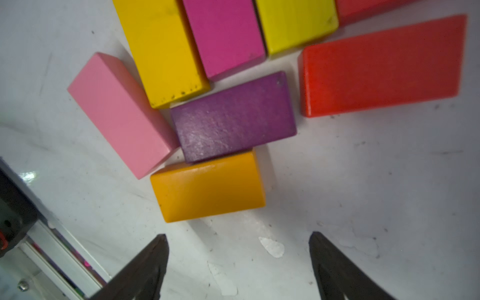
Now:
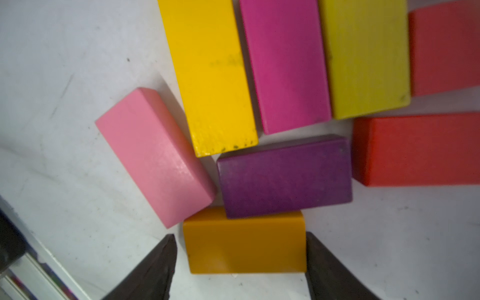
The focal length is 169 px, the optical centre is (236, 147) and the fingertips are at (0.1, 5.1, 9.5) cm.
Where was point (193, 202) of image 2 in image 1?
[156, 153]
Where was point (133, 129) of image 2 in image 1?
[97, 90]
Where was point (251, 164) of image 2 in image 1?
[199, 109]
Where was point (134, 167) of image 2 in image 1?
[103, 125]
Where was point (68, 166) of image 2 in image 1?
[58, 136]
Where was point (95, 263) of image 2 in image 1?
[91, 223]
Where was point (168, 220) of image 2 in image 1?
[137, 171]
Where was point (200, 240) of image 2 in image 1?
[167, 188]
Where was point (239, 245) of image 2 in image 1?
[202, 189]
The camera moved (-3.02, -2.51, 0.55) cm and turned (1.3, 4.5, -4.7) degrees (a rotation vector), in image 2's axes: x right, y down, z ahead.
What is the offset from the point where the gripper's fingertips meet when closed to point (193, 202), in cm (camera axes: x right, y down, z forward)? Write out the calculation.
Match in image 1: (156, 153)
Lens distortion: small
Corrected for the turn = (156, 153) rotated by (-1.3, -4.5, 4.7) degrees = (139, 150)
Disparity in x = 139 − 193 = -54 px
Pixels from centre = 139 − 236 = -97 px
Depth = (focal length × move right − pixels from centre × move ahead) / disparity = (169 × (-3.02) − (-97) × 0.55) / (-54) = (-510.38 − (-53.35)) / (-54) = -457.03 / (-54) = 8.5 cm
Right of the camera ≈ -2.2 cm
Down from the camera ≈ 2.6 cm
Offset = (right, down, depth) − fingertips = (-2.2, 2.6, 8.5) − (0.1, 5.1, 9.5) = (-2.3, -2.5, -1.0) cm
Would closing now pinch that exact spot? no
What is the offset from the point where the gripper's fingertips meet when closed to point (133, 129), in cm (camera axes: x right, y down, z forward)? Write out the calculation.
Match in image 1: (97, 90)
Lens distortion: small
Corrected for the turn = (97, 90) rotated by (-1.3, -4.5, 4.7) degrees = (80, 78)
Disparity in x = 80 − 133 = -53 px
Pixels from centre = 80 − 236 = -156 px
Depth = (focal length × move right − pixels from centre × move ahead) / disparity = (169 × (-3.02) − (-156) × 0.55) / (-53) = (-510.38 − (-85.8)) / (-53) = -424.58 / (-53) = 8.0 cm
Right of the camera = (x − centre x) × depth / focal length = (133 − 236) × 8.0 / 169 = -4.9 cm
Down from the camera = (y − centre y) × depth / focal length = (129 − 147) × 8.0 / 169 = -0.9 cm
Offset = (right, down, depth) − fingertips = (-4.9, -0.9, 8.0) − (0.1, 5.1, 9.5) = (-5.0, -6.0, -1.5) cm
Would closing now pinch that exact spot? no
